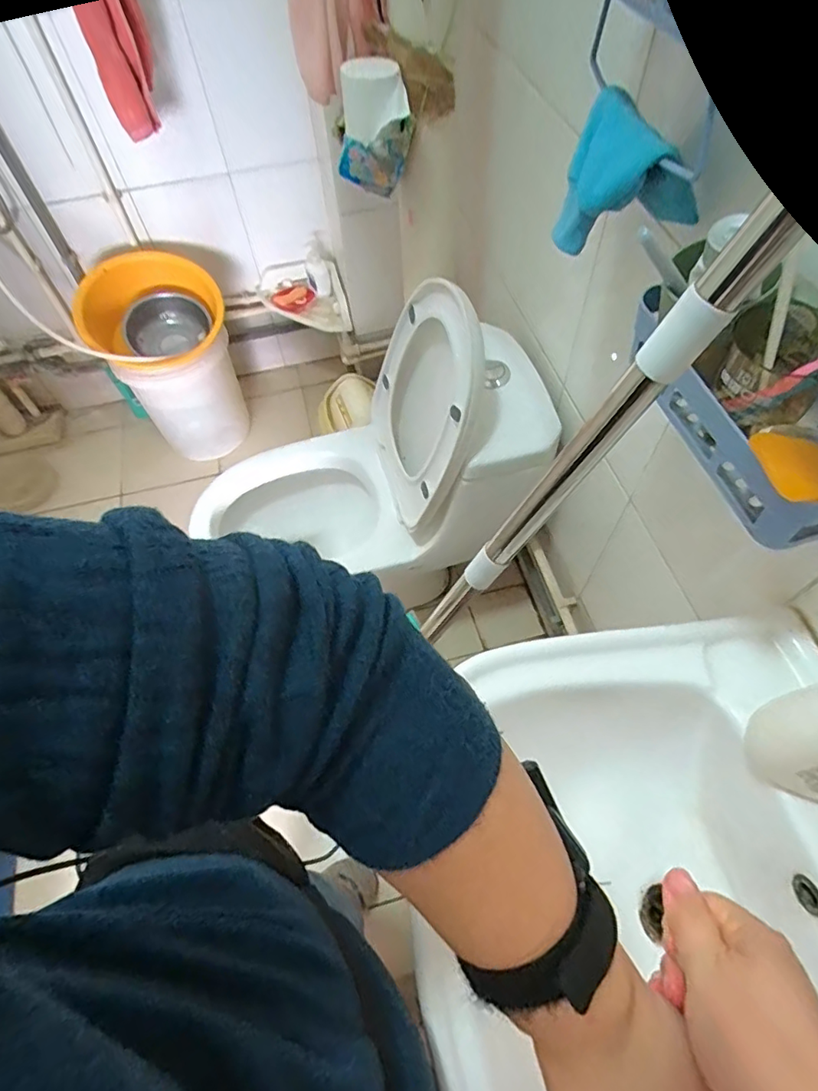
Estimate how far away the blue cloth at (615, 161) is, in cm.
53.0
